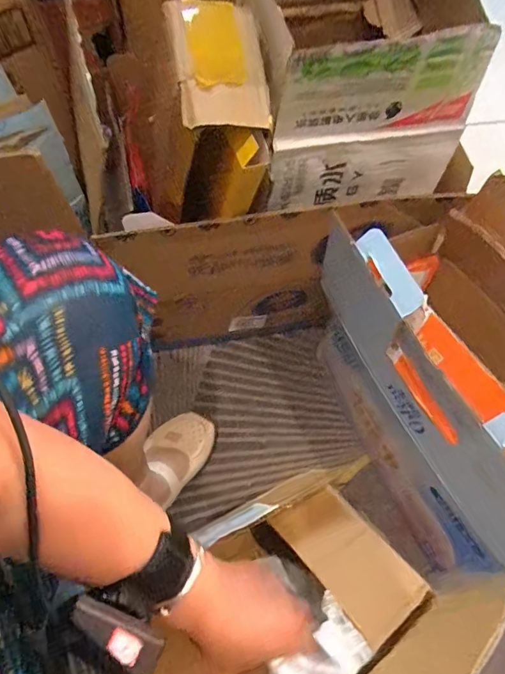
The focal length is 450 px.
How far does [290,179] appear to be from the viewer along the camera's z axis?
1.665 feet

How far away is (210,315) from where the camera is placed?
0.659 m

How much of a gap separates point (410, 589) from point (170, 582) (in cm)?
24.3

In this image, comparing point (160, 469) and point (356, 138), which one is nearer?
point (356, 138)

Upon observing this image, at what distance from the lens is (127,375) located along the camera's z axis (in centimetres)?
36.5

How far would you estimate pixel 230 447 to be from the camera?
0.690 m

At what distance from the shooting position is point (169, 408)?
0.704m

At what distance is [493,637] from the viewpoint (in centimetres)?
31.4

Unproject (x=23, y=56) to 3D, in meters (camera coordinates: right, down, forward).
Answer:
(-0.284, -0.342, 0.587)

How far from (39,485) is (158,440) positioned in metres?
0.391

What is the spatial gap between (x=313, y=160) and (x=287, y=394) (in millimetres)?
369

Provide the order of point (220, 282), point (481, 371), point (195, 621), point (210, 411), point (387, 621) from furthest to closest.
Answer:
point (210, 411) > point (220, 282) > point (481, 371) > point (387, 621) > point (195, 621)

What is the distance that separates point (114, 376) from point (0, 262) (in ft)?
0.374

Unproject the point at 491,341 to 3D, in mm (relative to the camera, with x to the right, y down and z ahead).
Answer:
(323, 11, 616)

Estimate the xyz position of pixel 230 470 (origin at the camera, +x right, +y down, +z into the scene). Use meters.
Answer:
(-0.035, 0.207, 0.673)

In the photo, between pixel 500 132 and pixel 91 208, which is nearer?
pixel 91 208

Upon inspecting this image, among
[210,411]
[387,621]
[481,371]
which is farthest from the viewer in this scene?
[210,411]

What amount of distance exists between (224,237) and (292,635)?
0.398 meters

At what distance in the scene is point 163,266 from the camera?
549 millimetres

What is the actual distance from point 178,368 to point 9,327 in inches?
17.08

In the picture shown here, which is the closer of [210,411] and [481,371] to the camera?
[481,371]

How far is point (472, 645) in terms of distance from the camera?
318mm

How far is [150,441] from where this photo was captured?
0.642 meters
